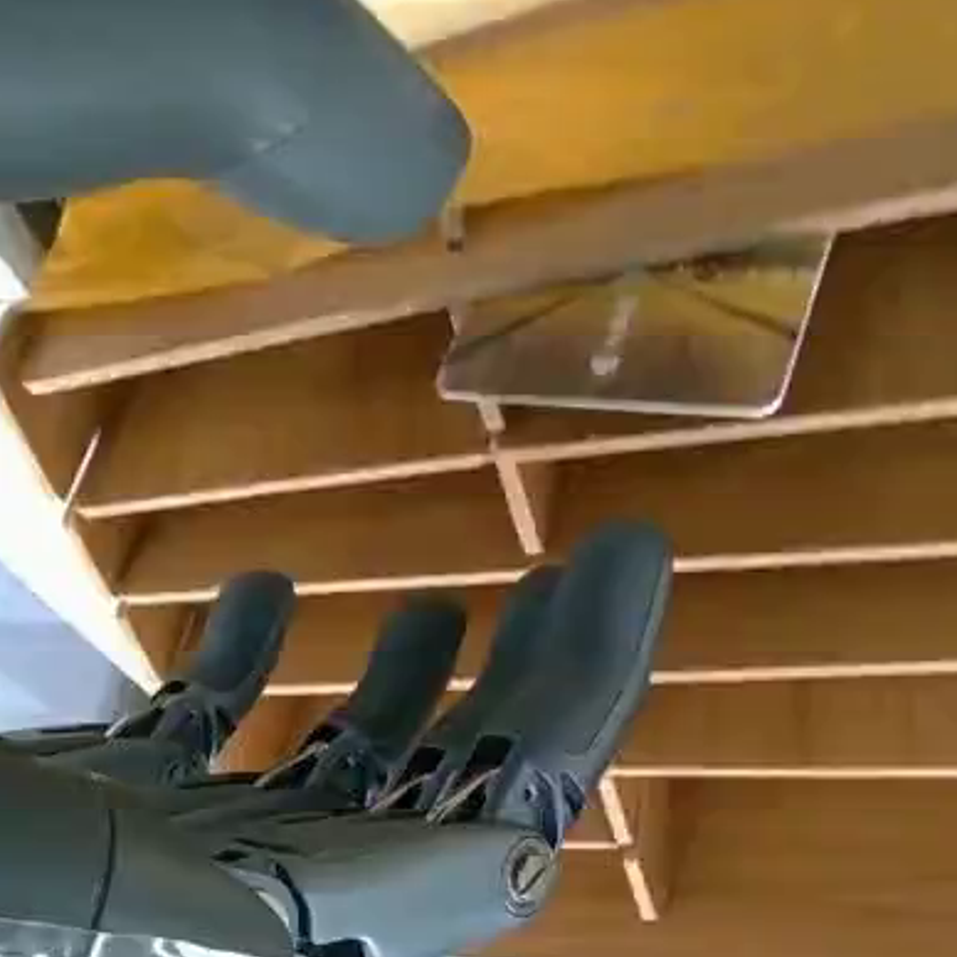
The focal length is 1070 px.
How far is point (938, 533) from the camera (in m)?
0.186
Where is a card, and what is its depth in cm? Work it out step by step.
Pixel: (642, 334)
Opposite edges: (455, 328), (800, 328)
Size in the image = 800 - 455 = 345 px
Physical size: about 5.7 cm
Distance from the camera = focal length * physical size / size in the image = 1070 * 5.7 / 345 = 17.7 cm
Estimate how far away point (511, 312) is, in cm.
17.8
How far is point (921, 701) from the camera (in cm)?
22.6
